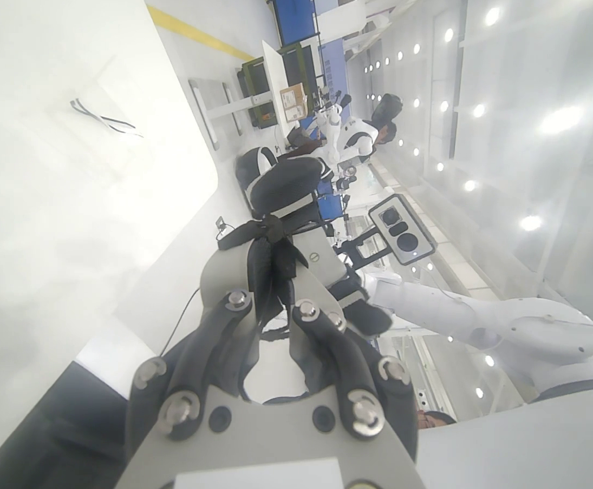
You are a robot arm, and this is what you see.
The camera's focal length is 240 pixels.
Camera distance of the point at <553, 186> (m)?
About 3.74m

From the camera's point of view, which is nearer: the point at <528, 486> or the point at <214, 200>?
The point at <528, 486>

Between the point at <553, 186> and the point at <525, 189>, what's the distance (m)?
About 0.36m

